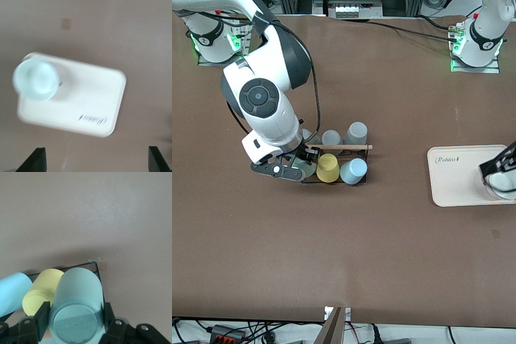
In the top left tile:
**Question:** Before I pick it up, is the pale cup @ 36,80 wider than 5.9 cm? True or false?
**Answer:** True.

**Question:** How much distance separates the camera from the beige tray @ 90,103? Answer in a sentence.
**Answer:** I'd estimate 54.4 cm.

